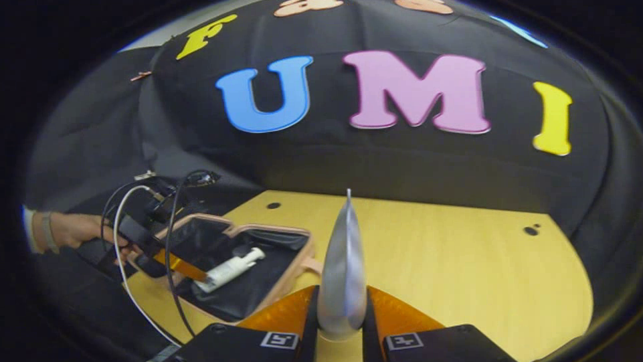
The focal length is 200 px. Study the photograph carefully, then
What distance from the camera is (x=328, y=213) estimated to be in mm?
628

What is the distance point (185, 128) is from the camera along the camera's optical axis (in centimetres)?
57.5

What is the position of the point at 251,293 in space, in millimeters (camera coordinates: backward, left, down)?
(-322, 145, 240)

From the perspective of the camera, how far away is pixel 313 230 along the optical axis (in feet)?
1.811

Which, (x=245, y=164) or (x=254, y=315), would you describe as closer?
(x=254, y=315)

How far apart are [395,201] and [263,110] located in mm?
572

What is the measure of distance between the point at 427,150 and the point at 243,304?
632mm

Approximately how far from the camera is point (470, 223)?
473 millimetres

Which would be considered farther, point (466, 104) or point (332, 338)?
point (466, 104)

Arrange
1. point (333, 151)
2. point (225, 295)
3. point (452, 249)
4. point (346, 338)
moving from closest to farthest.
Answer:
point (346, 338), point (225, 295), point (452, 249), point (333, 151)

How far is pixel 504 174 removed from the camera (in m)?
0.438

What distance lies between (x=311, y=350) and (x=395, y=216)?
0.562m

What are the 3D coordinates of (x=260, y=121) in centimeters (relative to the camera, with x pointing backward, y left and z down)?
(-64.7, 21.0, -24.3)

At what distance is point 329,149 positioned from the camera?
0.640m

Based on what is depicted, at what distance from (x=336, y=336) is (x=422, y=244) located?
42.7cm

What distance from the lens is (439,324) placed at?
0.204ft

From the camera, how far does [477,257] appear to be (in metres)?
0.338
